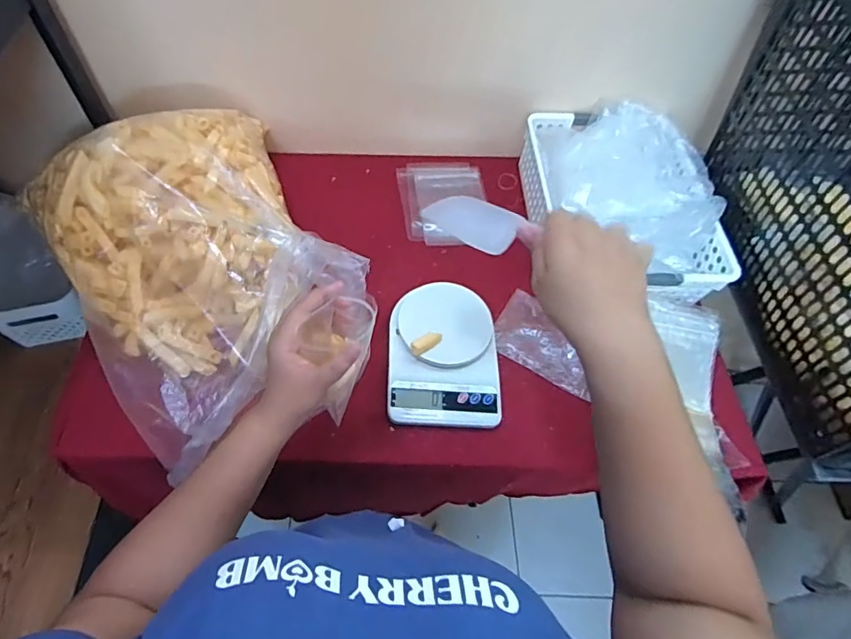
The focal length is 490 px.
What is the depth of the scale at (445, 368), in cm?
58.1
